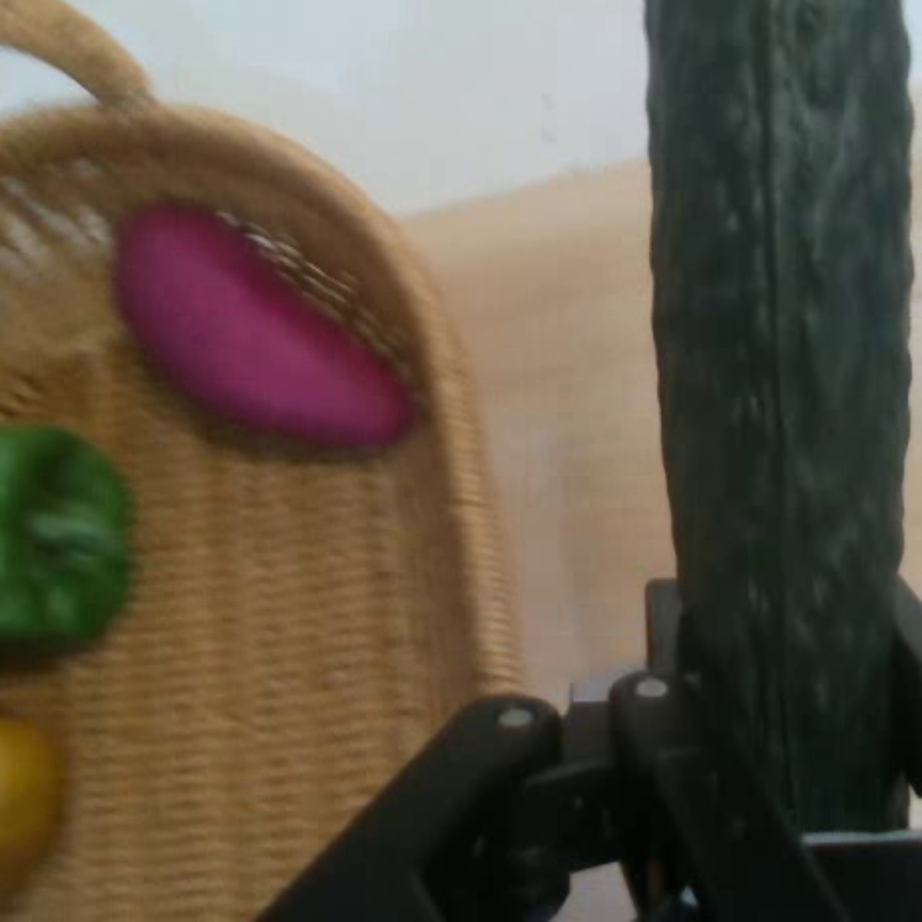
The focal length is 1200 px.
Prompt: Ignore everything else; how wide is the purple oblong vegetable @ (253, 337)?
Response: 4.7 cm

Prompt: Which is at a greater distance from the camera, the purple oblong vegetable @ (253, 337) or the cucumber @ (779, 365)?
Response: the purple oblong vegetable

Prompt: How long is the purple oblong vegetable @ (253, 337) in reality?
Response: 10.6 cm

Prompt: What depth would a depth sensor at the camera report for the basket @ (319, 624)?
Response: 37.5 cm

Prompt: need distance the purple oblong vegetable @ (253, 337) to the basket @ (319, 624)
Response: 9.1 cm

